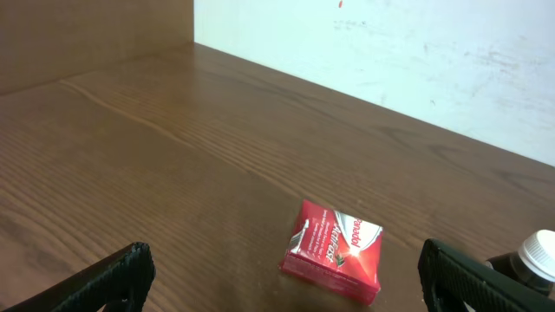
Which way should the end effector shift to line up with the red box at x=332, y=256, left or right? Format: JSON -> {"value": "right"}
Looking at this frame, how far are the fingertips from the dark bottle? [centimetres] Format: JSON -> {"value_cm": 20}
Tell me whether the white cap sits left of the fingers. Format: JSON -> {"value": false}
How much does the wrist need to advance for the fingertips to be even with the white cap? [centimetres] Format: JSON -> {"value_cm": 7}
